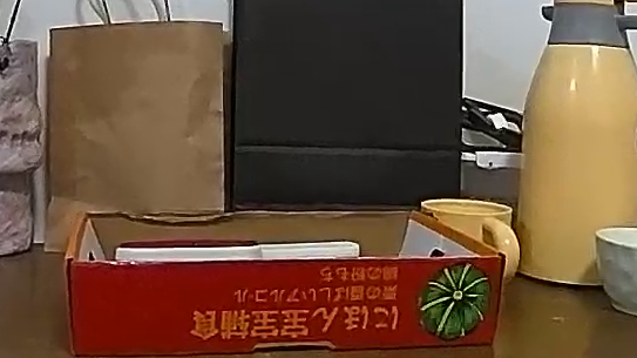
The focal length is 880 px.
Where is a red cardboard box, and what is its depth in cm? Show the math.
Location: (421, 285)
Opposite edges: (67, 285), (502, 280)
Apparent span = √((502 - 67)² + (285 - 280)²) = 435 px
Real span ≈ 32.2 cm
Distance from the camera = focal length · real span / apparent span = 880 · 32.2 / 435 = 65.1 cm
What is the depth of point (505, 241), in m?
0.80
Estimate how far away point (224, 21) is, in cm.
101.9
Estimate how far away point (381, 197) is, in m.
0.95
